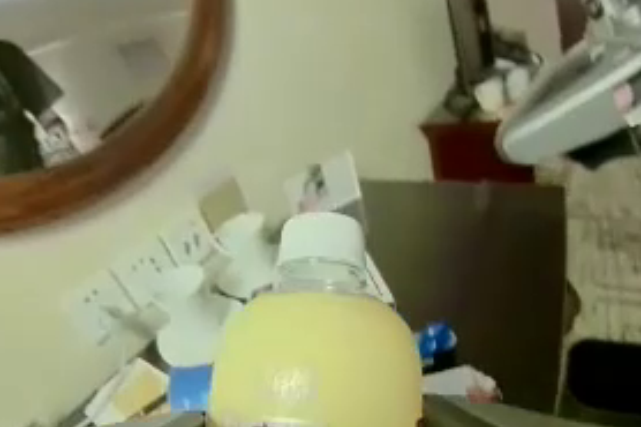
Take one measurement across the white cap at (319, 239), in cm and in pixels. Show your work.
True size ≈ 2.9 cm
Edge pixels: (280, 239), (363, 241)
Apparent size = sqrt((363 - 280)^2 + (241 - 239)^2) = 83 px
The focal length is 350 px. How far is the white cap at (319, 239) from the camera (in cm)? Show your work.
Distance from the camera = focal length * true size / apparent size = 350 * 2.9 / 83 = 12.2 cm
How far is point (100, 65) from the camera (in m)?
0.44
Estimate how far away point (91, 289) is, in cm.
46.7
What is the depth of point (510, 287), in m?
0.43
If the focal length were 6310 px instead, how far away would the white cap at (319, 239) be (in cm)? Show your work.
Distance from the camera = focal length * true size / apparent size = 6310 * 2.9 / 83 = 220.5 cm
